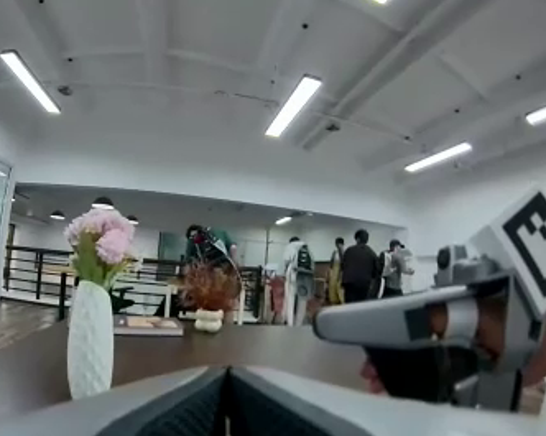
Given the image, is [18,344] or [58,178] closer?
[18,344]

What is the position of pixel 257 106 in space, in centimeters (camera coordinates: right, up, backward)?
(-20.5, 179.4, -386.4)

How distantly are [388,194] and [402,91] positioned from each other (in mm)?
2604

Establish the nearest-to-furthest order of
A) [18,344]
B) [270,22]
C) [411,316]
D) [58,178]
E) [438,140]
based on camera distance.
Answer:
[411,316] < [18,344] < [270,22] < [58,178] < [438,140]

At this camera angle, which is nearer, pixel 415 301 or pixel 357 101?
pixel 415 301

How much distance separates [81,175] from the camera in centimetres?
325.9

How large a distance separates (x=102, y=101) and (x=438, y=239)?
6.759 m

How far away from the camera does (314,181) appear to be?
15.678 ft

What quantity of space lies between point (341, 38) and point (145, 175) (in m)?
3.342

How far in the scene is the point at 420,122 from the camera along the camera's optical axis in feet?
12.693

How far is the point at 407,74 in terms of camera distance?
9.802 feet

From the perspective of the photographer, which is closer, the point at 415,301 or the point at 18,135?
the point at 415,301

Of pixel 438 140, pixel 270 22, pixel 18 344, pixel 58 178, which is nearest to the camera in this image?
pixel 18 344

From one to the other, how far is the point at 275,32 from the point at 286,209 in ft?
9.313

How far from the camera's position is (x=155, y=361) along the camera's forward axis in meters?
0.493

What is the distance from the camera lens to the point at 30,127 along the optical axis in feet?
9.825

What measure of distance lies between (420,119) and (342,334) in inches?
182.40

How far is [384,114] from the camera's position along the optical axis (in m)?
3.802

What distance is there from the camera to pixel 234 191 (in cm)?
416.2

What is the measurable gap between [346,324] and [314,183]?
186.24 inches

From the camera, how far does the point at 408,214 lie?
5600mm

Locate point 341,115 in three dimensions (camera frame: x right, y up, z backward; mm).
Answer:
(1082, 1574, -3812)

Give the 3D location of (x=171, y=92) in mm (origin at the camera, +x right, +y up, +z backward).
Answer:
(-1474, 1968, -3436)
